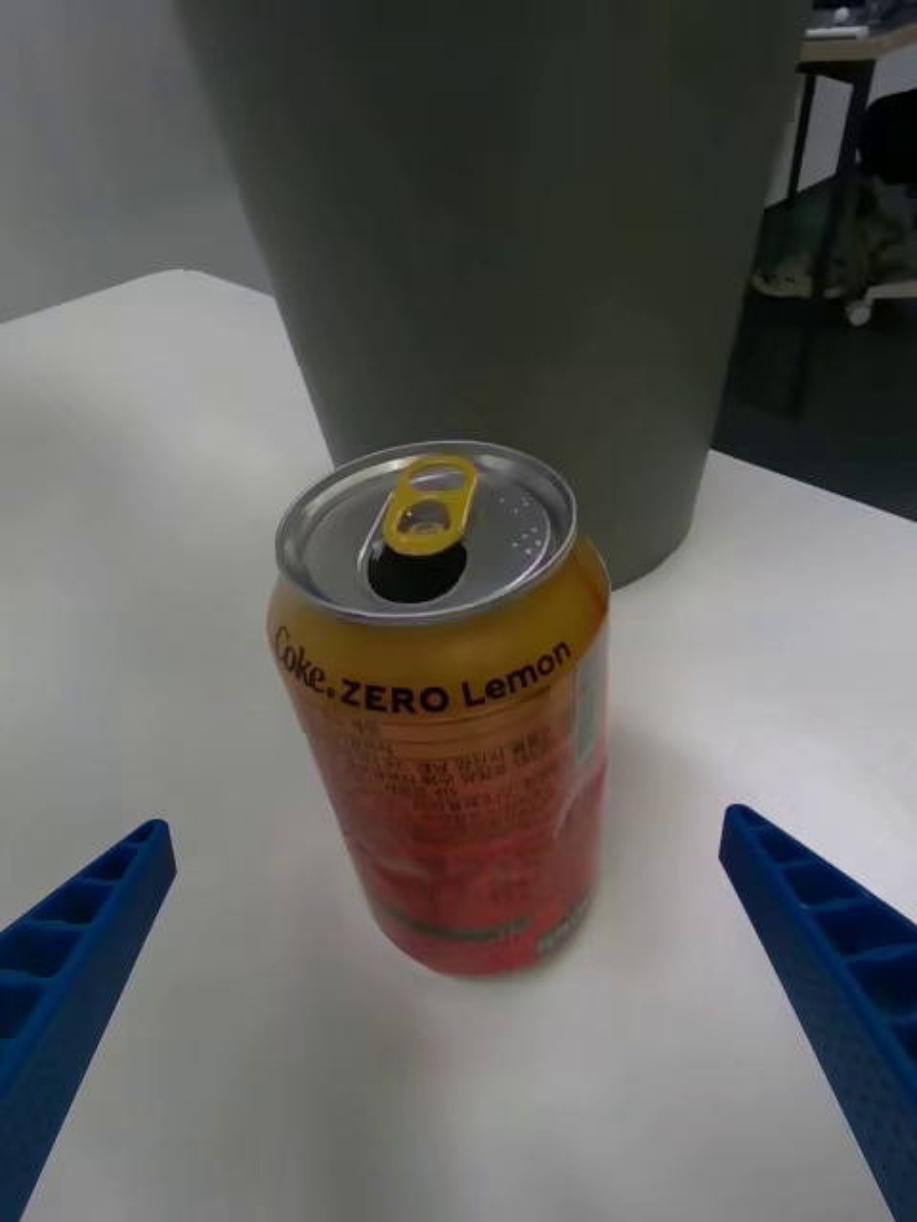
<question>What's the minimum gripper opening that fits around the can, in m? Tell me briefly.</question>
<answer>0.062 m wide.</answer>
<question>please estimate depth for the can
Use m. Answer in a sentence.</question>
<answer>The can sits about 0.126 m away.</answer>
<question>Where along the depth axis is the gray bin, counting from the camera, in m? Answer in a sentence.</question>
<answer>I'd say 0.209 m.</answer>
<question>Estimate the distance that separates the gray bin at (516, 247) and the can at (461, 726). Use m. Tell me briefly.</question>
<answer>About 0.148 m apart.</answer>
